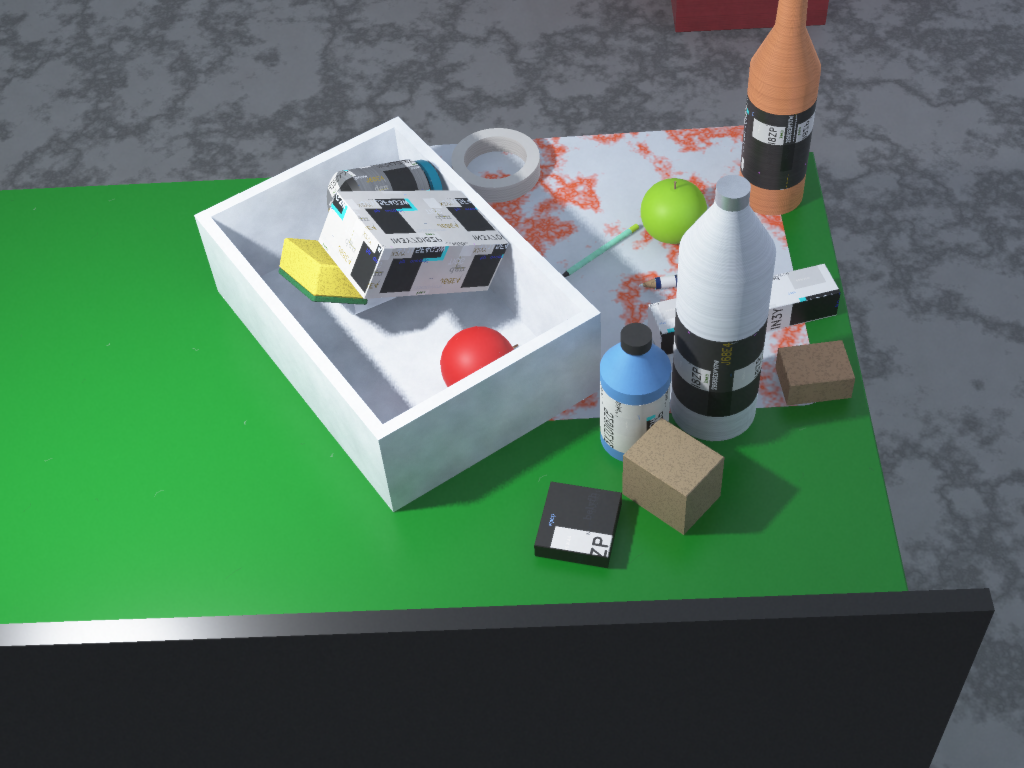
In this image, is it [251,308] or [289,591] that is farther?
[251,308]

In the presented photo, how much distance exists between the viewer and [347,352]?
154.0 cm

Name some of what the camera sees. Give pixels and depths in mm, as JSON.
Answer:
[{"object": "box", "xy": [578, 524], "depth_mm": 1363}, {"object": "bottle", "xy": [632, 389], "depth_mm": 1343}]

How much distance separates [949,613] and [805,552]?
0.27 m

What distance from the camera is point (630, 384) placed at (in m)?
1.34

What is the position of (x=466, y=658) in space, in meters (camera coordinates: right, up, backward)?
(-0.037, -0.222, -1.141)

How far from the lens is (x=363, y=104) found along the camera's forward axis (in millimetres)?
2859

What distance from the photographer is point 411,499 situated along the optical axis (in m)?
1.41

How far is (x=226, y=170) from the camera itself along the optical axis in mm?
2755

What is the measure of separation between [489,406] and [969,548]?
1.05m

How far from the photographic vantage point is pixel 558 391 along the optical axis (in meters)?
1.45

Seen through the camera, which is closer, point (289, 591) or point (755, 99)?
point (289, 591)

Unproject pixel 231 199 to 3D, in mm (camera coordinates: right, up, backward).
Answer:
(-305, 200, -1533)

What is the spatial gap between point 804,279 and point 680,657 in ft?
1.77

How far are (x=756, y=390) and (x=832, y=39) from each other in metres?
1.71

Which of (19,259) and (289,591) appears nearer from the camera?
(289,591)

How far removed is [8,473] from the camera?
1.46 metres

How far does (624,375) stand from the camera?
134.2 cm
